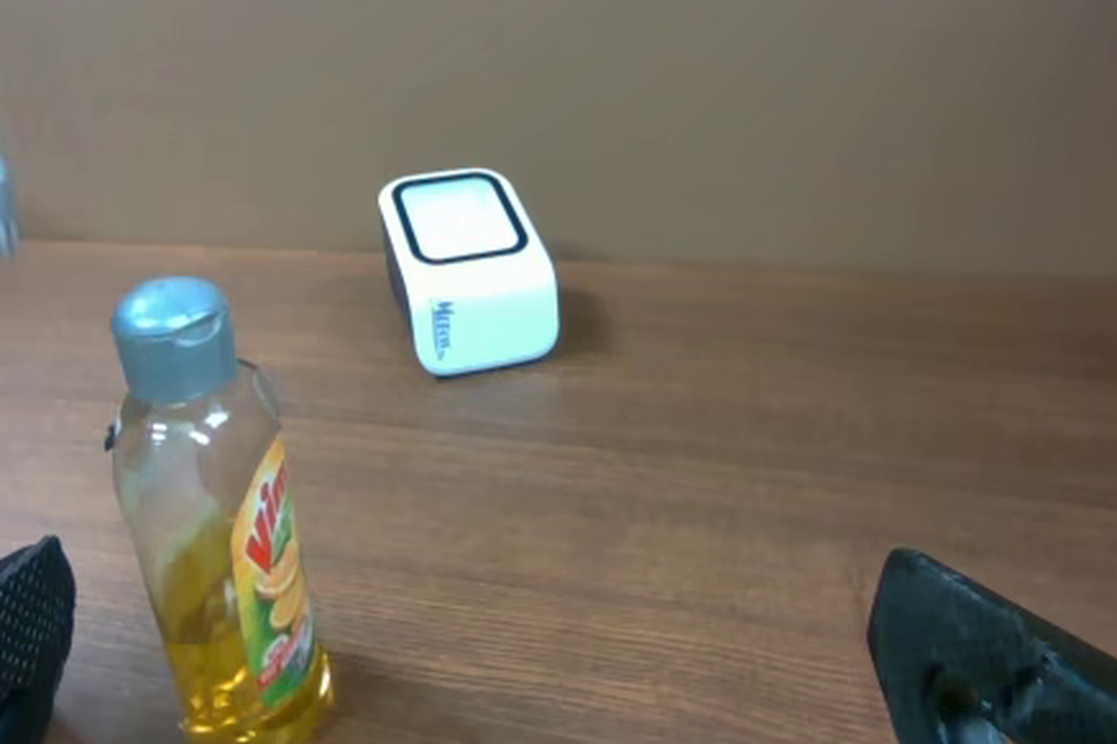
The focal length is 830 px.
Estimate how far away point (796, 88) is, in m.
0.544
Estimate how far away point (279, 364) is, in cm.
51.6
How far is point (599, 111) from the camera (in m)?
0.579
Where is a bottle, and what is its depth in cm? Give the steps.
Pixel: (200, 456)
Opposite edges: (130, 532), (290, 499)
Apparent size = sqrt((290 - 130)**2 + (532 - 499)**2) = 163 px
Actual size ~ 4.5 cm
Distance from the camera = focal length * actual size / apparent size = 830 * 4.5 / 163 = 22.9 cm
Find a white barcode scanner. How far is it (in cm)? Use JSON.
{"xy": [471, 269], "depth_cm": 48.3}
